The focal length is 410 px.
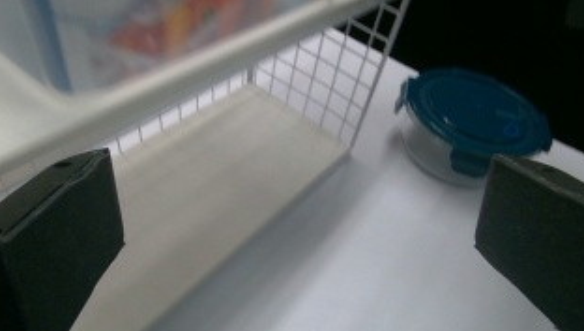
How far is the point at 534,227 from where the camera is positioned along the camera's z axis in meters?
0.08

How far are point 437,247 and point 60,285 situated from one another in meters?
0.37

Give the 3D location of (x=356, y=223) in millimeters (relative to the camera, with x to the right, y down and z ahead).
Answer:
(62, 57, 397)

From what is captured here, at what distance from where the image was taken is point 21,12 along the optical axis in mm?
136

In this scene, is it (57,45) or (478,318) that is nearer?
(57,45)

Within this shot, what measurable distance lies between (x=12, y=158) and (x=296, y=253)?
257mm

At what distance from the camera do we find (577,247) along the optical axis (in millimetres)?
73

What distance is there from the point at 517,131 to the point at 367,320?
254 mm

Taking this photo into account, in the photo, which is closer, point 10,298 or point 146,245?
point 10,298

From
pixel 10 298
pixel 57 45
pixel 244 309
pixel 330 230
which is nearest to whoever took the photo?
pixel 10 298

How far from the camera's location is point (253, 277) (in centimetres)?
33.7

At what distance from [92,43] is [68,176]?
88 millimetres

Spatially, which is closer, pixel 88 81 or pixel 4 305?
pixel 4 305

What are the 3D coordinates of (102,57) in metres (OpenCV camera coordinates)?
(-0.073, -0.042, 0.154)

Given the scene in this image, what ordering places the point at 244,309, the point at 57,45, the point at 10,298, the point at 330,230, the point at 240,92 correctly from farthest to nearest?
the point at 240,92, the point at 330,230, the point at 244,309, the point at 57,45, the point at 10,298

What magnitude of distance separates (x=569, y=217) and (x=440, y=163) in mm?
390

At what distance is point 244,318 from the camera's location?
1.021ft

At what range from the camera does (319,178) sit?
1.373 ft

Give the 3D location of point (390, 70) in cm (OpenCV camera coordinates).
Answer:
(14.4, -14.0, 61.1)

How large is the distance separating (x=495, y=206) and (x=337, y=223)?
304 millimetres

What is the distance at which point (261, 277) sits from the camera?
13.32 inches

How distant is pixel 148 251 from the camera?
0.32m

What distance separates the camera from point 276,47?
0.742 ft
